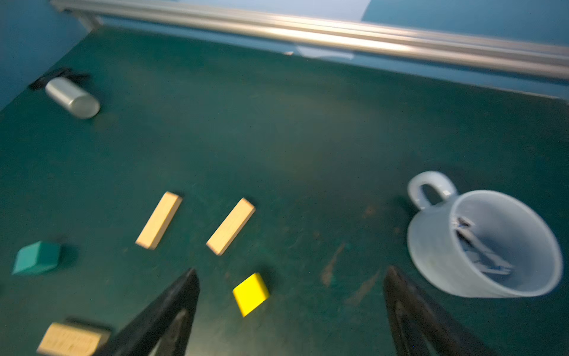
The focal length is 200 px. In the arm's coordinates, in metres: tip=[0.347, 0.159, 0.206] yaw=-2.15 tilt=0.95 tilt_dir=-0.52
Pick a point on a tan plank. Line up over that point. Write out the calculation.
Tan plank: at (232, 225)
Going straight down, the gripper lands at: (295, 276)
Gap right in the picture ≈ -0.091 m
Gap up in the picture ≈ 0.062 m
Picture right, in the arm's axes = (cos(yaw), sin(yaw)) = (cos(-2.15), sin(-2.15)) = (-0.547, -0.837)
Picture up, in the arm's axes = (-sin(yaw), cos(yaw)) = (0.837, -0.547)
Move = gap right × picture right + gap up × picture up = -0.091 × (-0.547, -0.837) + 0.062 × (0.837, -0.547) = (0.102, 0.042) m
Target = tip + move = (0.347, 0.159) + (0.102, 0.042) = (0.449, 0.201) m
Length of the move = √(0.102² + 0.042²) = 0.110 m
Lined up before moving (within 0.02 m)? 0.110 ≥ 0.02, so no
